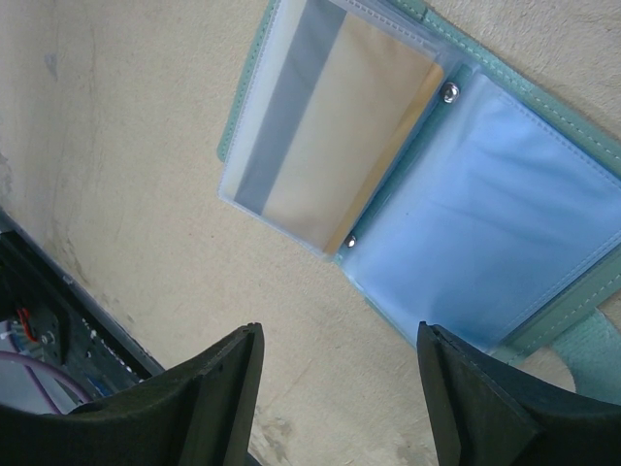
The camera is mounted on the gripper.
Query: Give the depth of the card holder @ <509, 223> relative to the camera. [cm]
Result: approx. 13.0 cm
Query: Let me know the depth of the spot at pixel <419, 184>. [cm]
Result: approx. 14.6 cm
Query: Compare the tabletop @ <121, 146> with the spot at pixel <162, 76>: which one is closer to the camera?
Result: the spot at pixel <162, 76>
Query: The tabletop @ <121, 146> from the spot at pixel <162, 76>, distance in cm?
Result: approx. 6.6 cm
Query: What's the depth to the spot at pixel <548, 440> in cm?
Result: approx. 6.0 cm
